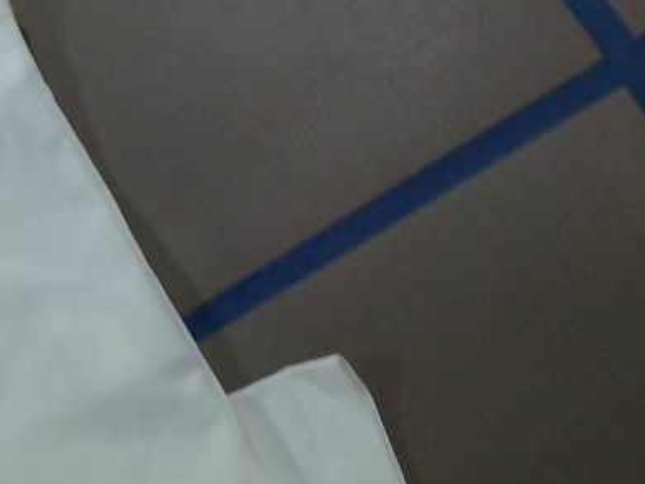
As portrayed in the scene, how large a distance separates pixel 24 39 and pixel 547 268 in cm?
18.6

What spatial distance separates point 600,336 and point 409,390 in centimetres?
5.4

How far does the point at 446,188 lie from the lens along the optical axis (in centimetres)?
22.8

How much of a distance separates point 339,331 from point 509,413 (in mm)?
53

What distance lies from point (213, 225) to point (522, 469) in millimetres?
115

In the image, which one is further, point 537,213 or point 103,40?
point 103,40

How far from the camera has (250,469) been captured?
0.219 m

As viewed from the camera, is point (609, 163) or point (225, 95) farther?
point (225, 95)

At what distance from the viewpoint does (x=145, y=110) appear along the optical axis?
0.249 m

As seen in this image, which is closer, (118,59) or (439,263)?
(439,263)

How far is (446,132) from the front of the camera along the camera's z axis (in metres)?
0.231

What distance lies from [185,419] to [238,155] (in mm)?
82

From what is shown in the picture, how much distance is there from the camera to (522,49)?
9.11 inches

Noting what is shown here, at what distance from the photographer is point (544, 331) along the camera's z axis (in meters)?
0.216

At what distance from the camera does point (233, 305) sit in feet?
0.761

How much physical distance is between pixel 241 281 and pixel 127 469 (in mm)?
65

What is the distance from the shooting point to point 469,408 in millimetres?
215

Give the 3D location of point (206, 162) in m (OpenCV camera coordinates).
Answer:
(-0.036, -0.025, 0.242)

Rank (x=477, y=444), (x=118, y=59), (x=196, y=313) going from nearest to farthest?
(x=477, y=444)
(x=196, y=313)
(x=118, y=59)

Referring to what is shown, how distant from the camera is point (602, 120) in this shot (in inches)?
8.80

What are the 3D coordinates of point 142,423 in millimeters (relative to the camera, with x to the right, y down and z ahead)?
(-53, 53, 222)

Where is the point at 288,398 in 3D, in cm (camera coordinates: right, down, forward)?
(-1.0, 4.6, 22.3)

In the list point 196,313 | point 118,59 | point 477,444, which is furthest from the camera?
point 118,59
